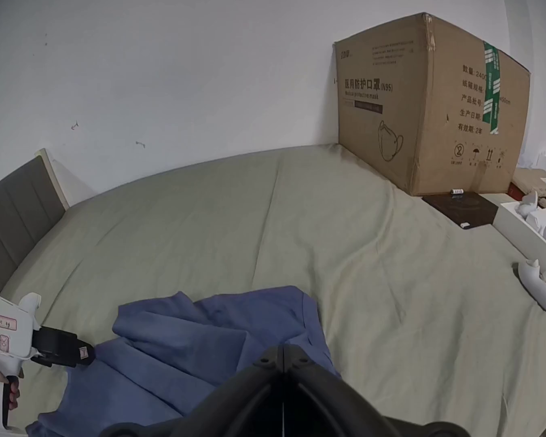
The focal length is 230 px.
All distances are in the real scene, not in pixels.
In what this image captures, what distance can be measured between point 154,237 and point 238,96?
723 millimetres

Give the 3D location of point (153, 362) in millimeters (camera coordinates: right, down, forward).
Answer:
(-158, 178, 229)

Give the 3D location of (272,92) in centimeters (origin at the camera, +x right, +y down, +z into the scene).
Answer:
(-0.5, -56.0, 93.1)

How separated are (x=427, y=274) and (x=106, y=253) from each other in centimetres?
70.4

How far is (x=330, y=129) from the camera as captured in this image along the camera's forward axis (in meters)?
1.047

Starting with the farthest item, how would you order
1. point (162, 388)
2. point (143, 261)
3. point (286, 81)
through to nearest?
point (286, 81), point (143, 261), point (162, 388)

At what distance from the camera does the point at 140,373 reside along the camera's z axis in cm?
21.8

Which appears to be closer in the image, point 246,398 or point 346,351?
point 246,398

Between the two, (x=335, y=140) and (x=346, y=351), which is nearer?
(x=346, y=351)

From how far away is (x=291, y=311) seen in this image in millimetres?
280

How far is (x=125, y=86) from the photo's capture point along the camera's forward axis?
2.621 ft

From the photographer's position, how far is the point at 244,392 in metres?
0.063

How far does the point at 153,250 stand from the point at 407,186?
2.193 feet

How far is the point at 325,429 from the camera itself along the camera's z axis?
0.170 feet

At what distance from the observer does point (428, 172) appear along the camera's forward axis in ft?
1.720

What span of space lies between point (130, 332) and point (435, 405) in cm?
41.4

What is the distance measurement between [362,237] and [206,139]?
847 millimetres

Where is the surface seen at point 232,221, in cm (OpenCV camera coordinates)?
(-9.2, 0.7, 51.8)

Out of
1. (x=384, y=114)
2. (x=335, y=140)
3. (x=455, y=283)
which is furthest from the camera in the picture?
(x=335, y=140)

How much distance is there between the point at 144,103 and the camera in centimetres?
86.0

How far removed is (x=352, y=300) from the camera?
29.7cm

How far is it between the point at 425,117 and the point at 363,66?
1.196 feet

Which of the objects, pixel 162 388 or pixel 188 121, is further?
pixel 188 121
